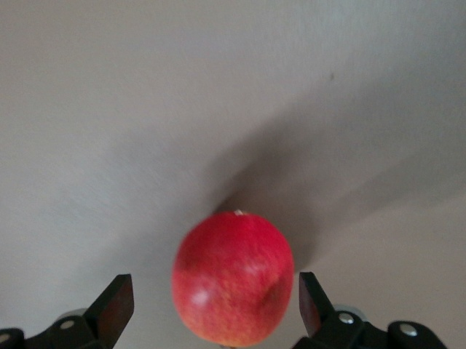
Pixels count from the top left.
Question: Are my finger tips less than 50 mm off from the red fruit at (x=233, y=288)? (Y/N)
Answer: Y

